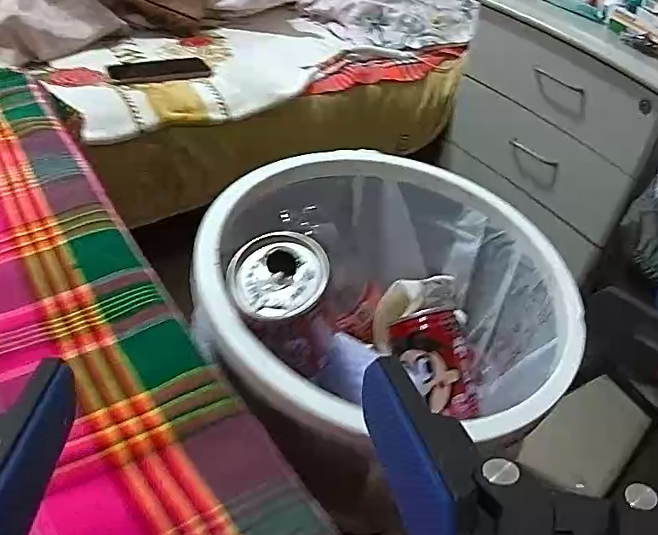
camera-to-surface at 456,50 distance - 958 millimetres
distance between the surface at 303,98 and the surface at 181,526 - 681 millimetres
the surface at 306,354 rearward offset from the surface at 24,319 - 46 millimetres
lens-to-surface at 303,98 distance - 758 millimetres
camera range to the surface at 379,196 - 397 millimetres
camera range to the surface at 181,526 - 174 millimetres
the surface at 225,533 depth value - 176 millimetres
